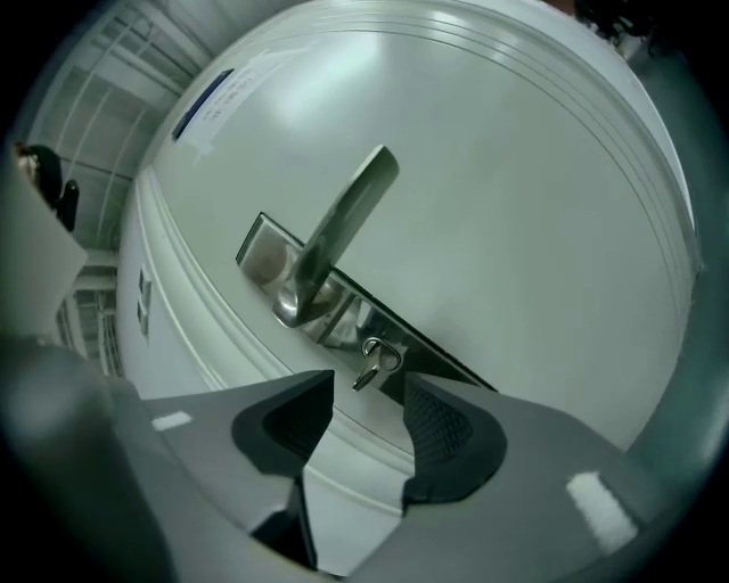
point [457, 312] depth estimate:
146 millimetres
point [441, 338] depth (from camera):
149 millimetres
depth to point [350, 156]:
154 millimetres
sensor-to-point [449, 303] distance:
147 millimetres
lens-to-point [311, 195] distance:
164 millimetres
